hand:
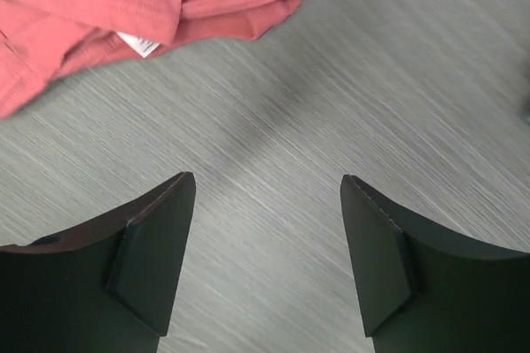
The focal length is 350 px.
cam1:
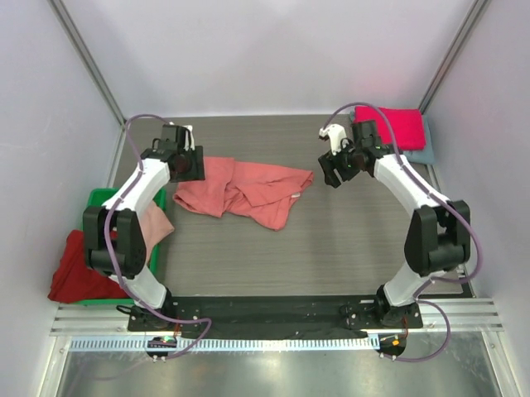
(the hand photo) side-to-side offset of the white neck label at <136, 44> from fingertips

left: 0.089 m

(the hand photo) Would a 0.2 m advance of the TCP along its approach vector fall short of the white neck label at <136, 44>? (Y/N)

N

